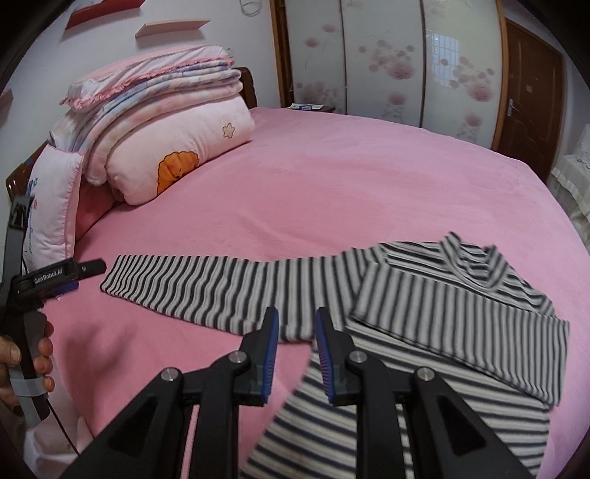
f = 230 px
Quick one: the pink pillow at (x=166, y=122) or the spot at (x=119, y=304), which is farther out from the camera?

pink pillow at (x=166, y=122)

Find the distance between the spot at (x=479, y=292) and the camera. In cm, please.

26.4

What distance separates the pink bed at (x=332, y=166) from the camera? In cm, please.

60.2

